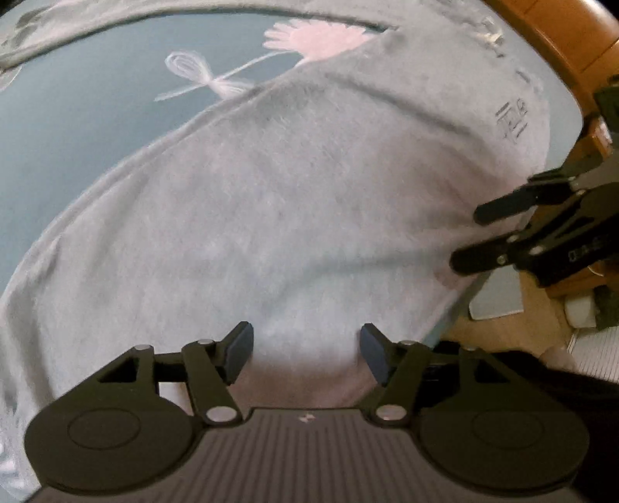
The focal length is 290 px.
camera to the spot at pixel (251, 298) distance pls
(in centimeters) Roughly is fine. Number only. 14
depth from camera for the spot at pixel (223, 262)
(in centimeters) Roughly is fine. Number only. 14
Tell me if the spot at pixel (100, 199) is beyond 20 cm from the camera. no
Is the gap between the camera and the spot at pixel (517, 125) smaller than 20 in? yes
